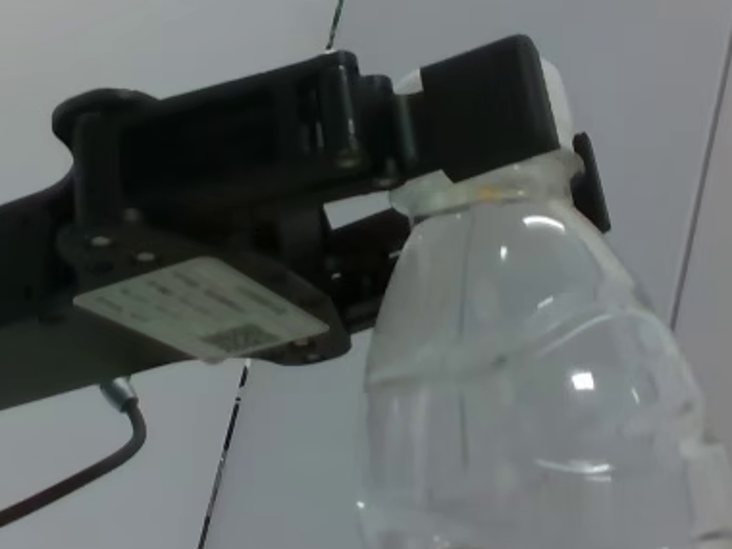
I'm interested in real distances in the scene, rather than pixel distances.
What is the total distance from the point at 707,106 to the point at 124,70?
1.400ft

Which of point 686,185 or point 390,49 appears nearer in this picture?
point 686,185

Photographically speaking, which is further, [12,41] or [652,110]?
[12,41]

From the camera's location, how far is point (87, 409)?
838 mm

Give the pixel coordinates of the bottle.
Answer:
(536, 444)

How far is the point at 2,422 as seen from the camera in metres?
0.804

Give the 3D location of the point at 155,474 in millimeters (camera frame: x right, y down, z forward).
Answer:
(-158, 150, 868)

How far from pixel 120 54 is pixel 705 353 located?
1.578 feet

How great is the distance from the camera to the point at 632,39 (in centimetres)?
67.6

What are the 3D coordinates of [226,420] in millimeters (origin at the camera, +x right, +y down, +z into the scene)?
(-108, 114, 900)

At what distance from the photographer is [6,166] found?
0.803m

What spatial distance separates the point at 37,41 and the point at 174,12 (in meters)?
0.109

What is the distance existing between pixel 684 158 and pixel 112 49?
42.8 cm

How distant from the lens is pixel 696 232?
1.969ft

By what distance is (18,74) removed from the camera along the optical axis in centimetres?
80.6

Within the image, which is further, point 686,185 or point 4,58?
point 4,58

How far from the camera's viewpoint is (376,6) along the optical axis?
91.0cm

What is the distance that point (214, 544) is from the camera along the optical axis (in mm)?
874
